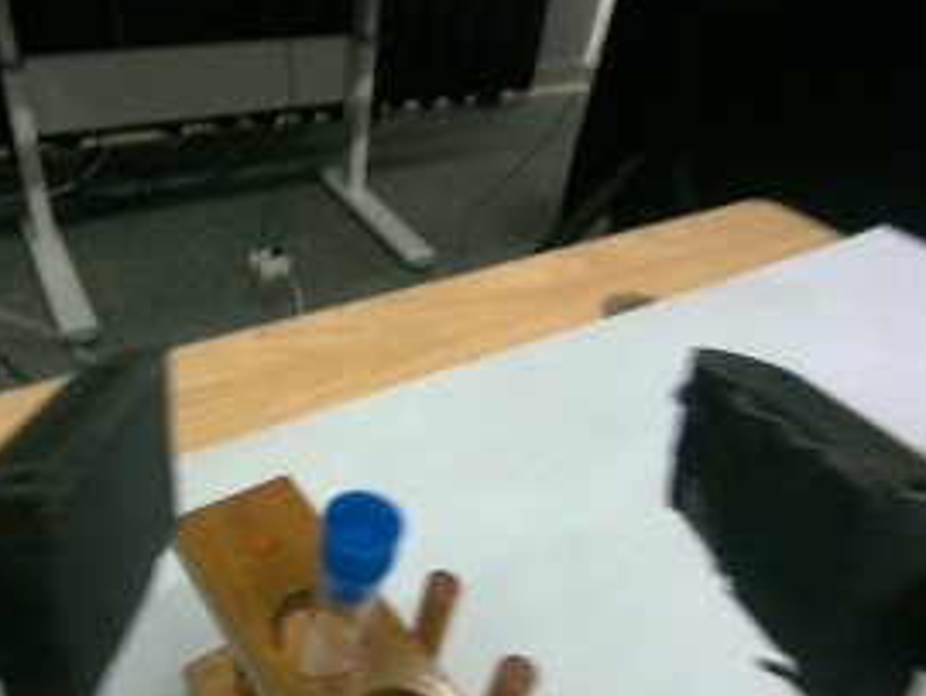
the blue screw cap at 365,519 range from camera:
15 centimetres
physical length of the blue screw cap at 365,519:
2 centimetres
